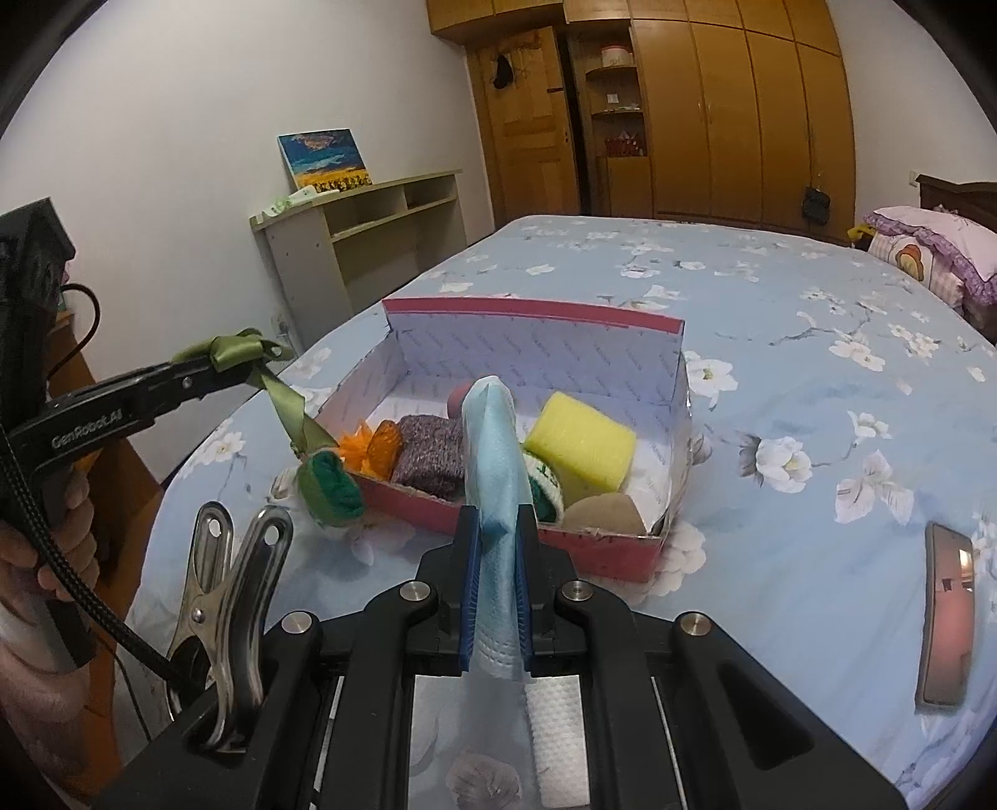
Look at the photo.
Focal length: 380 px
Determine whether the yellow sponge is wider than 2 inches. yes
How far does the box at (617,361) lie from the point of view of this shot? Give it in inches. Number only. 11.8
